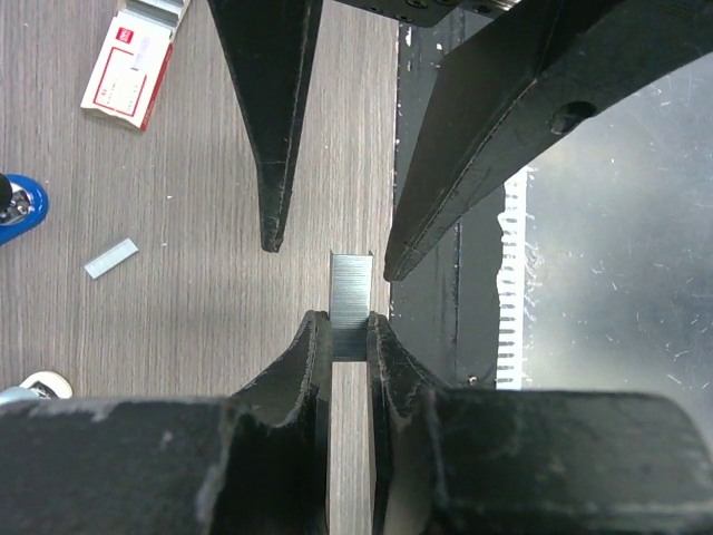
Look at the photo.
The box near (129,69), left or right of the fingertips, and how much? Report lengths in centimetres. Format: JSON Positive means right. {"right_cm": -15.2}
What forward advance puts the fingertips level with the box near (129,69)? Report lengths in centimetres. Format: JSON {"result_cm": 21.7}
